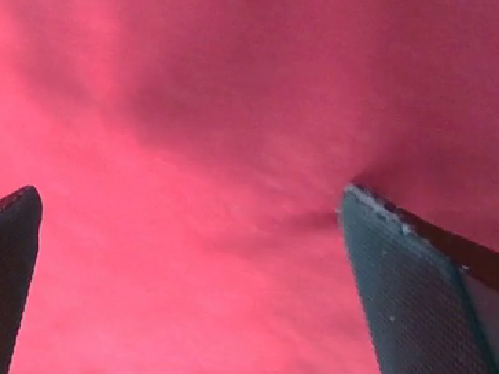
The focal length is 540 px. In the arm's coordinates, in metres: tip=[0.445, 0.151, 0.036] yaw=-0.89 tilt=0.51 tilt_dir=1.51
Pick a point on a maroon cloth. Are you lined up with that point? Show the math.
Maroon cloth: at (186, 17)
Where the gripper would land: (209, 177)
Error right in the image ≈ -0.006 m
Error up in the image ≈ 0.048 m
Image right, in the arm's axes = (cos(yaw), sin(yaw)) = (cos(-0.89), sin(-0.89)) = (0.629, -0.777)
Image up, in the arm's axes = (-sin(yaw), cos(yaw)) = (0.777, 0.629)
Move = error right × image right + error up × image up = -0.006 × (0.629, -0.777) + 0.048 × (0.777, 0.629) = (0.034, 0.035) m
New position = tip + move = (0.445, 0.151) + (0.034, 0.035) = (0.479, 0.186) m
Distance to move = √(0.034² + 0.035²) = 0.049 m
Lined up (within 0.02 m)? 0.049 ≥ 0.02, so no
